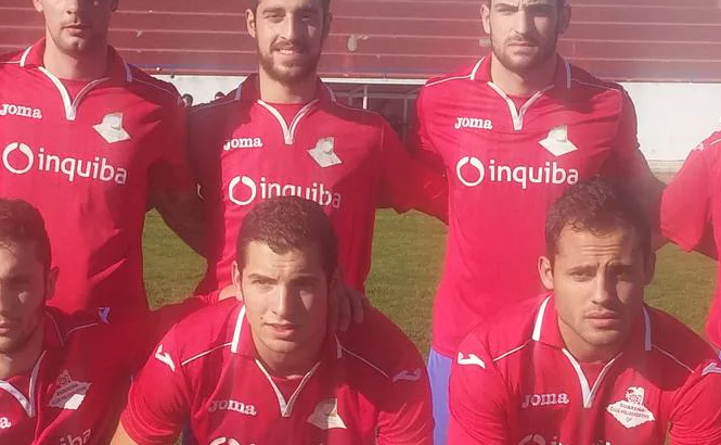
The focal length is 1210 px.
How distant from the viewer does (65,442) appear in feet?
9.54

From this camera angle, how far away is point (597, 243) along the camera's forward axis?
279 cm

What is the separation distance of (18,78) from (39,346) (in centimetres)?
94

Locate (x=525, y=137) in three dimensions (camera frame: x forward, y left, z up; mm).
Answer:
(3577, -469, 243)

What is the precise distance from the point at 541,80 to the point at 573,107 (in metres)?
0.12

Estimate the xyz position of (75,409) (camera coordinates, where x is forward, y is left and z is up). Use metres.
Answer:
(2.91, 0.70, -0.46)

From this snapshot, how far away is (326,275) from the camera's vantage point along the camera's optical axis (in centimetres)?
278

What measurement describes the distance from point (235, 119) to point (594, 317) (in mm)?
1253

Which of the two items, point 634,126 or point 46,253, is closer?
point 46,253

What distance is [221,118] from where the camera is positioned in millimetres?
3558

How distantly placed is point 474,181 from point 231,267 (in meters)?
0.76

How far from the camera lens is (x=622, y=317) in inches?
112

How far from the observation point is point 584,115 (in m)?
3.62

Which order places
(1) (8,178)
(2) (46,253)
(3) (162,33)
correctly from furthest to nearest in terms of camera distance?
(3) (162,33) > (1) (8,178) > (2) (46,253)

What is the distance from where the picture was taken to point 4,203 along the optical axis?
277cm

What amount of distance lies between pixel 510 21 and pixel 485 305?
82 centimetres

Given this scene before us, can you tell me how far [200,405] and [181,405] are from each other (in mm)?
62

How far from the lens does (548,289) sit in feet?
10.4

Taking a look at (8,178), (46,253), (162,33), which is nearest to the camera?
(46,253)

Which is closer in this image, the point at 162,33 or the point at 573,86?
the point at 573,86

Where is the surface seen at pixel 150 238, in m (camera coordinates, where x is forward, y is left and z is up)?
(11.43, 2.01, -0.15)

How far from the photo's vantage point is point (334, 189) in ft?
11.4

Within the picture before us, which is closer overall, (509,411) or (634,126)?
(509,411)
